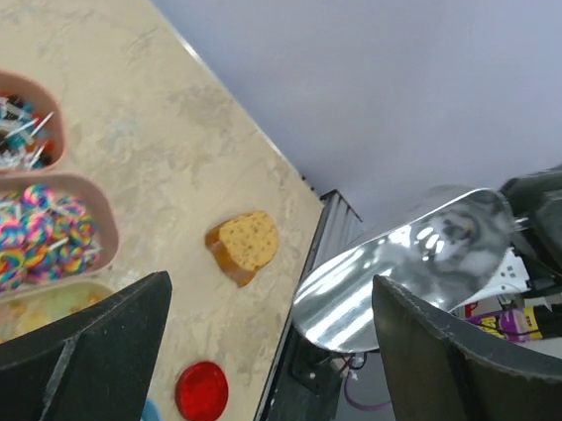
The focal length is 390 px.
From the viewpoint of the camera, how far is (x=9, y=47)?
16.34 inches

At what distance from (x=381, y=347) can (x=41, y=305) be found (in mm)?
324

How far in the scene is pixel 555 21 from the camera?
503mm

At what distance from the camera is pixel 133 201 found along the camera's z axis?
45.7 cm

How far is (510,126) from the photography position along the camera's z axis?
60.9cm

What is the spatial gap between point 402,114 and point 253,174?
0.273 m

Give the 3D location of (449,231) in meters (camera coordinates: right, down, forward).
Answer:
(0.083, 0.010, 0.188)

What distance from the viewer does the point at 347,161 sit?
2.448ft

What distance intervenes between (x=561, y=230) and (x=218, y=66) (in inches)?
24.60

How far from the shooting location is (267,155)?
68.4 centimetres

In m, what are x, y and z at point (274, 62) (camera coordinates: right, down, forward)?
(-0.011, -0.250, 0.657)

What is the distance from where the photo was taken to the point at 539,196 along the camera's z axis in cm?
19.2

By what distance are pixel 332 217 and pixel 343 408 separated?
0.339 metres

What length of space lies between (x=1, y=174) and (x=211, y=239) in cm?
24.3

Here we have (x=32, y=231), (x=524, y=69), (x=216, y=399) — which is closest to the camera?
(x=32, y=231)

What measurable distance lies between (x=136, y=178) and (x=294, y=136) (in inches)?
13.80

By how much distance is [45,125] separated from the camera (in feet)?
1.284

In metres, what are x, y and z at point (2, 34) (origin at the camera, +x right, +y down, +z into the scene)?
(-0.294, -0.186, 0.415)

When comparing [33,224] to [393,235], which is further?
[33,224]

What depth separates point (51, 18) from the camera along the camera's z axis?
0.464 m

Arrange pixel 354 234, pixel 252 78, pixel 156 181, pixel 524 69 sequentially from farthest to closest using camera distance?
pixel 354 234, pixel 252 78, pixel 524 69, pixel 156 181

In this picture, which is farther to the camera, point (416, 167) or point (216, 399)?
point (416, 167)

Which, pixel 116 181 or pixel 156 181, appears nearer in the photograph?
pixel 116 181
